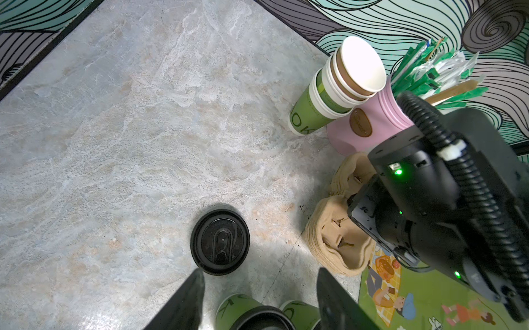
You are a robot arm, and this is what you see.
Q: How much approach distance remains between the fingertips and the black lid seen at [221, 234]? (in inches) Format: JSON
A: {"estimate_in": 5.7}
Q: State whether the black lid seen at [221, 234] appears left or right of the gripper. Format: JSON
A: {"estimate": "left"}
